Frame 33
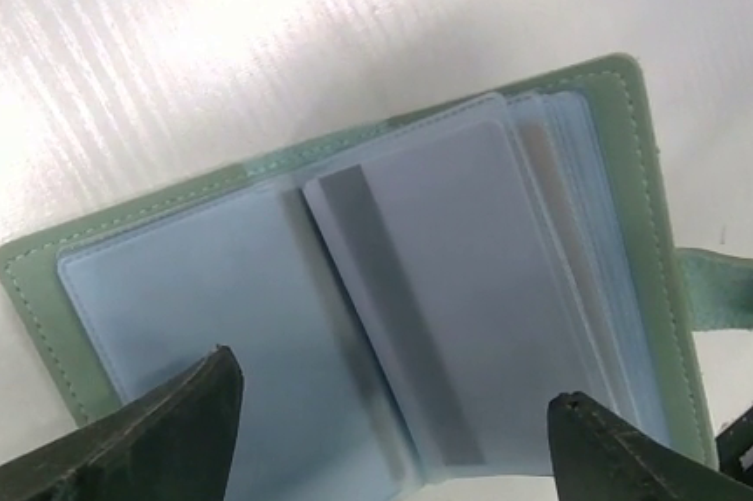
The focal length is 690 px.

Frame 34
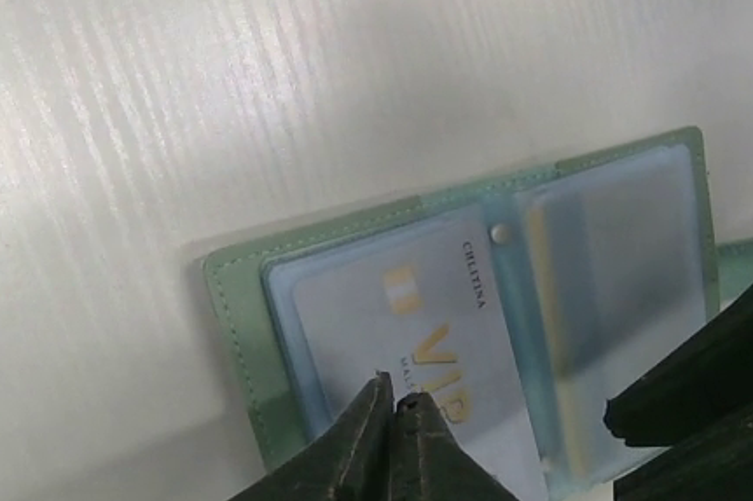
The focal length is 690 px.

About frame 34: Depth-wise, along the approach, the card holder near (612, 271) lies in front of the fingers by six centimetres.
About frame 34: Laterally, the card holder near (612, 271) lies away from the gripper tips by six centimetres to the right.
